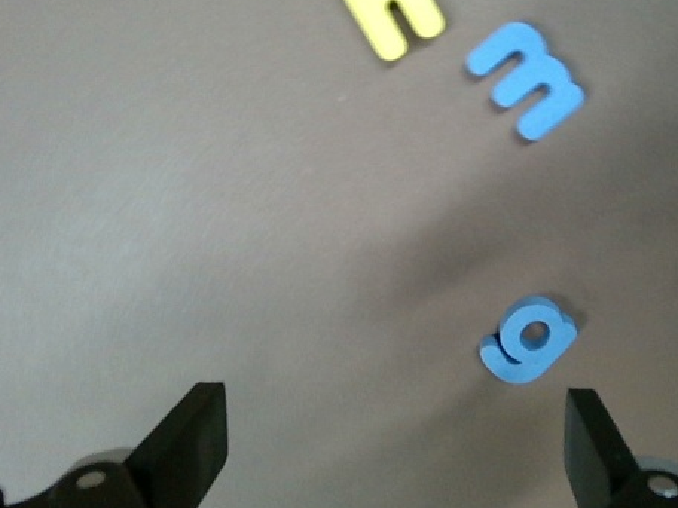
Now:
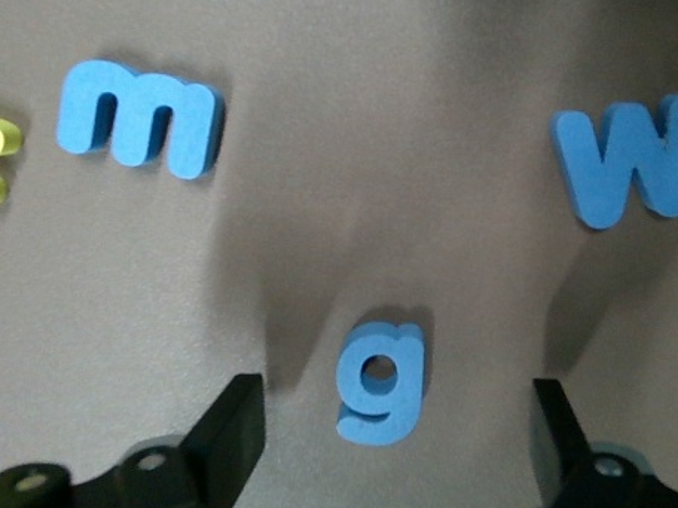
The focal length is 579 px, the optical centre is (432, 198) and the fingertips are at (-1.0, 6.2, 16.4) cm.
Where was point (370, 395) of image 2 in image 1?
[520, 344]
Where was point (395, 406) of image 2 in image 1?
[528, 361]
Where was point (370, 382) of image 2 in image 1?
[525, 337]
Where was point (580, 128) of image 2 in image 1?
out of view
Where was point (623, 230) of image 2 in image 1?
out of view
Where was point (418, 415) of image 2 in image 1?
[540, 375]
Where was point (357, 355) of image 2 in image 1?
[531, 314]
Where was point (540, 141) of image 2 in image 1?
out of view
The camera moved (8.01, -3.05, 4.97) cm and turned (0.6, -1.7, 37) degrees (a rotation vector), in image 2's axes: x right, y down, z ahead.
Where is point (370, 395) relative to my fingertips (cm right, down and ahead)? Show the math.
Match in image 1: (520, 344)
Lens distortion: small
Corrected for the turn = (520, 344) rotated by (-0.6, 1.7, -37) degrees = (610, 263)
Parallax in x = 610 − 370 = 240 px
Pixels from centre = 610 − 432 = 178 px
Depth = (focal length × move right − pixels from centre × move ahead) ÷ parallax = (579 × 8.01 − 178 × 4.97) ÷ 240 = (4637.79 − 884.66) ÷ 240 = 3753.13 ÷ 240 = 15.6 cm
Right of the camera = (x − centre x) × depth ÷ focal length = (370 − 432) × 15.6 ÷ 579 = -1.7 cm
Down from the camera = (y − centre y) × depth ÷ focal length = (395 − 198) × 15.6 ÷ 579 = 5.3 cm
Offset = (right, down, depth) − fingertips = (-1.7, 5.3, 15.6) − (-1.0, 6.2, 16.4) = (-0.7, -0.9, -0.8) cm
If I closed now, would that point be between the fingertips? yes
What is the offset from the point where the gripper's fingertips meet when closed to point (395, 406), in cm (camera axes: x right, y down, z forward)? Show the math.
Match in image 1: (528, 361)
Lens distortion: small
Corrected for the turn = (528, 361) rotated by (-0.6, 1.7, -37) degrees = (627, 271)
Parallax in x = 627 − 395 = 232 px
Pixels from centre = 627 − 432 = 195 px
Depth = (focal length × move right − pixels from centre × move ahead) ÷ parallax = (579 × 8.01 − 195 × 4.97) ÷ 232 = (4637.79 − 969.15) ÷ 232 = 3668.64 ÷ 232 = 15.8 cm
Right of the camera = (x − centre x) × depth ÷ focal length = (395 − 432) × 15.8 ÷ 579 = -1.0 cm
Down from the camera = (y − centre y) × depth ÷ focal length = (406 − 198) × 15.8 ÷ 579 = 5.7 cm
Offset = (right, down, depth) − fingertips = (-1.0, 5.7, 15.8) − (-1.0, 6.2, 16.4) = (0.0, -0.5, -0.6) cm
If I closed now, would that point be between the fingertips? yes
